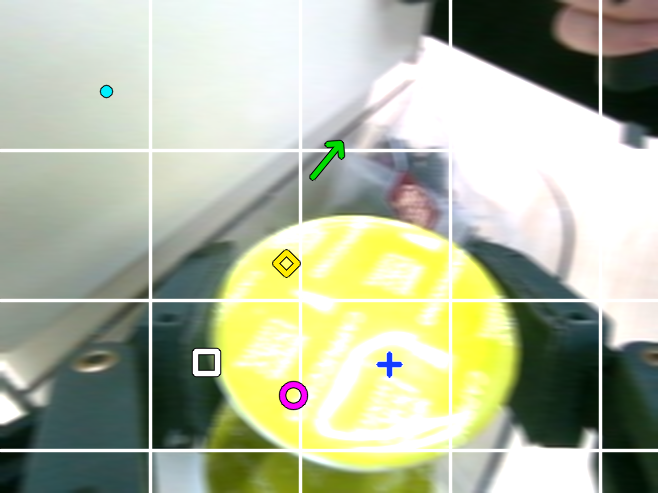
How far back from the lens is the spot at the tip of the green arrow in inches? 5.9 in
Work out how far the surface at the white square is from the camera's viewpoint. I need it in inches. 2.8 in
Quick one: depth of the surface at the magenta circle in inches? 2.4 in
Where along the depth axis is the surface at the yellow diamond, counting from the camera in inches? 3.2 in
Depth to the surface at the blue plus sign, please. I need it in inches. 2.6 in
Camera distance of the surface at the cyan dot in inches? 2.7 in
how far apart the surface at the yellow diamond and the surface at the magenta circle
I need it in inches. 1.0 in
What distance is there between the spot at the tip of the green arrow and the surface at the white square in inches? 3.8 in
